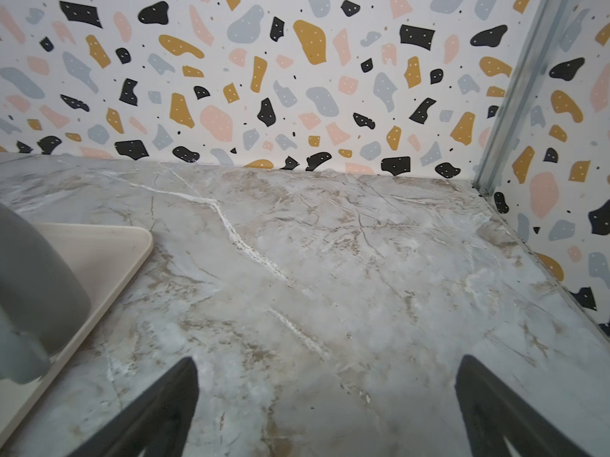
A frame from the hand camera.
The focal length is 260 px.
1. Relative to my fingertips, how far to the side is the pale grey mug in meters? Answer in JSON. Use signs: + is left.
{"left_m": 0.205}
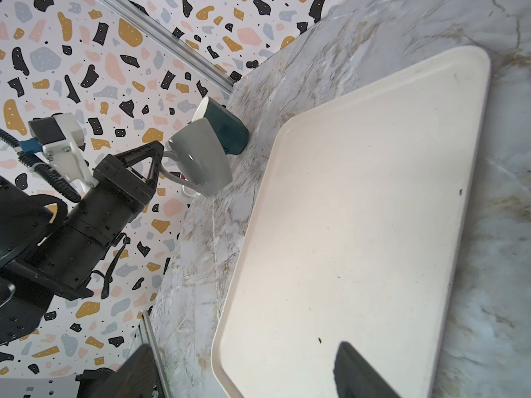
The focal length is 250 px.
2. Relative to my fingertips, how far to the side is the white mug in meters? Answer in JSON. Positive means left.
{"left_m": 0.073}
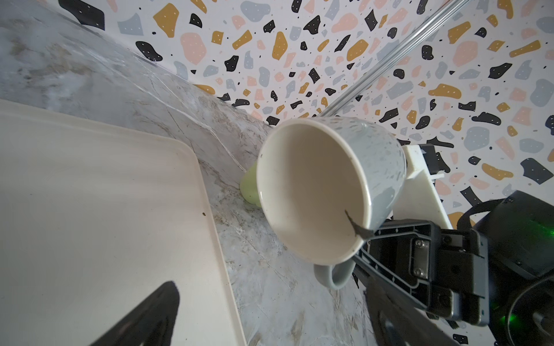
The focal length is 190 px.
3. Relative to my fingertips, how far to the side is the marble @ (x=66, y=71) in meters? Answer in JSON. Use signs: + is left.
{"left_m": 0.278}
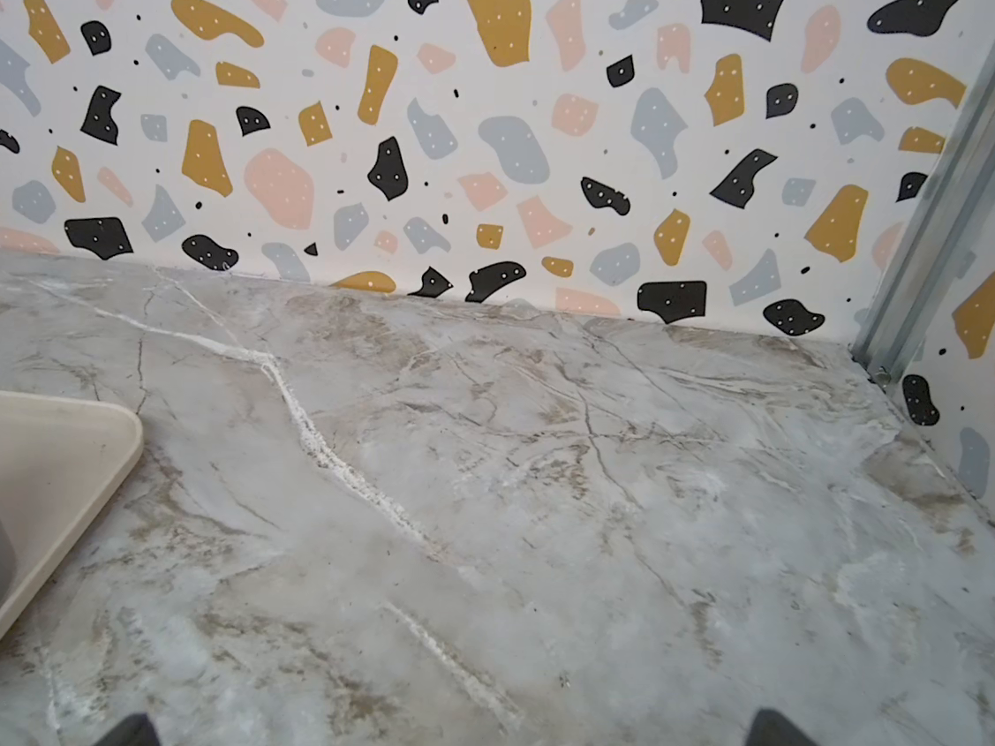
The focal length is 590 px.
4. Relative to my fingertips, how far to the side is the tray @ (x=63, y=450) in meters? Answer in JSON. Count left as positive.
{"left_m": 0.201}
